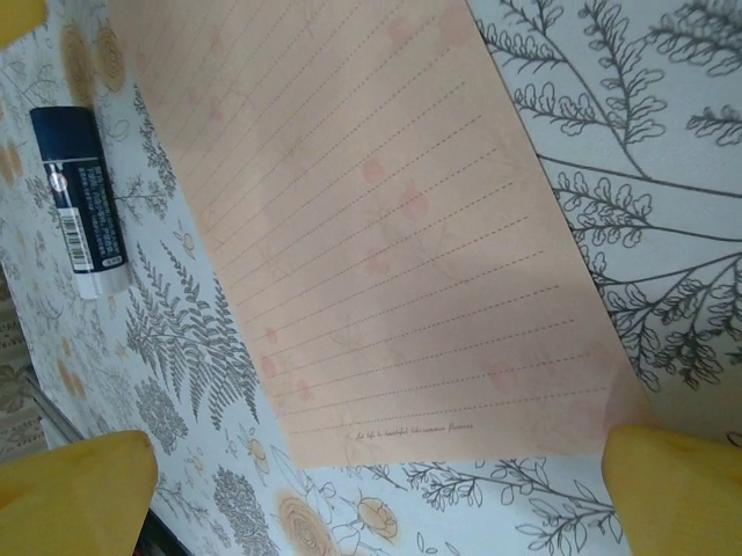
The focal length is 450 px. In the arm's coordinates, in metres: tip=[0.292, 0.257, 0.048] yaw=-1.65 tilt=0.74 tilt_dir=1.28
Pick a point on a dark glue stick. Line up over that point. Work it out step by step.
Dark glue stick: at (65, 130)
Where the gripper would land: (468, 382)
Gap right in the picture ≈ -0.210 m
Gap up in the picture ≈ 0.069 m
Picture right, in the arm's axes = (cos(yaw), sin(yaw)) = (cos(-1.65), sin(-1.65)) = (-0.079, -0.997)
Picture up, in the arm's axes = (-sin(yaw), cos(yaw)) = (0.997, -0.079)
Move = gap right × picture right + gap up × picture up = -0.210 × (-0.079, -0.997) + 0.069 × (0.997, -0.079) = (0.085, 0.204) m
Target = tip + move = (0.292, 0.257) + (0.085, 0.204) = (0.377, 0.461) m
Length of the move = √(0.085² + 0.204²) = 0.221 m
Lined up before the move (within 0.02 m)? 0.221 ≥ 0.02, so no
